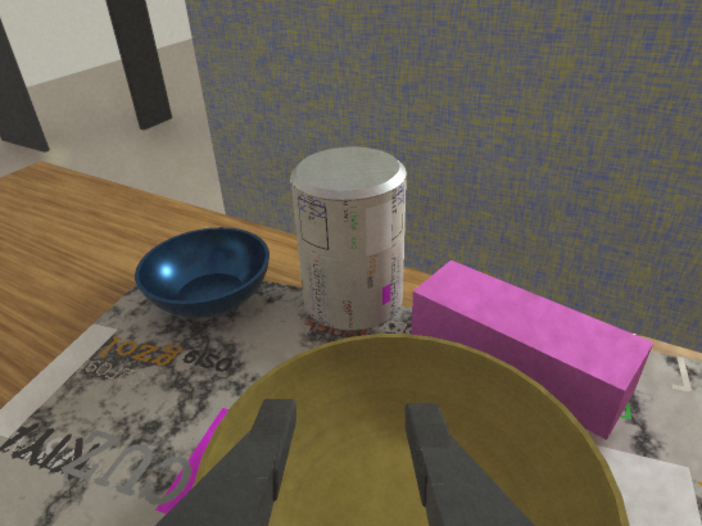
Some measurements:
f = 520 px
Prompt: How far from point (x=584, y=413) is the block at (x=535, y=340)?
Response: 1.8 inches

Prompt: Next, the distance between the can at (x=351, y=235) and the bowl at (x=371, y=465).
Response: 5.1 inches

Prompt: depth from camera for the bowl at (x=371, y=465)
Response: 10.8 inches

Prompt: Can you tell how far the can at (x=351, y=235) is from the camera?
Response: 12.5 inches

